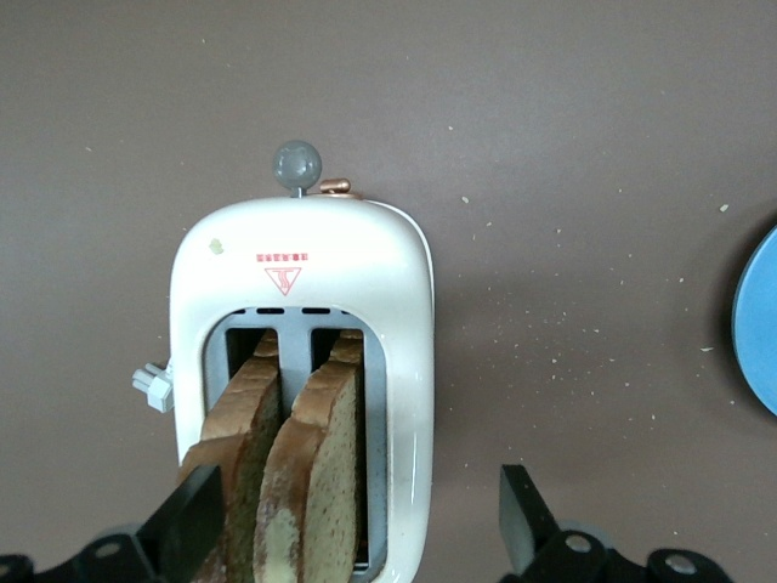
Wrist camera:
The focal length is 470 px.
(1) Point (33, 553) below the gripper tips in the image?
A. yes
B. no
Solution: A
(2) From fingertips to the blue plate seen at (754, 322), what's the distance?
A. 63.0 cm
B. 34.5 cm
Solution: B
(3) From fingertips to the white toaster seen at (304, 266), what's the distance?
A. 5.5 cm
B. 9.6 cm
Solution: B
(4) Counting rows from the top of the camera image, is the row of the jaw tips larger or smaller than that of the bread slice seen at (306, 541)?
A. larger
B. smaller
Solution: B
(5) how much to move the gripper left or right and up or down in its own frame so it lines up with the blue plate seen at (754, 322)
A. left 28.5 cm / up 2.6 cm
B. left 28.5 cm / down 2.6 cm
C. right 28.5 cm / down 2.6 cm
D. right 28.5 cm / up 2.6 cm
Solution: D
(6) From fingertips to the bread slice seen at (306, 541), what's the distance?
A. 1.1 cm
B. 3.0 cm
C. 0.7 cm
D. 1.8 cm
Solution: B
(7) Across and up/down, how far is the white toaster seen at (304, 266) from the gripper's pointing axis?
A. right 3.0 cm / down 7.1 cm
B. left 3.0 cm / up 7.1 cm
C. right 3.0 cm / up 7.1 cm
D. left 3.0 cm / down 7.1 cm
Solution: B
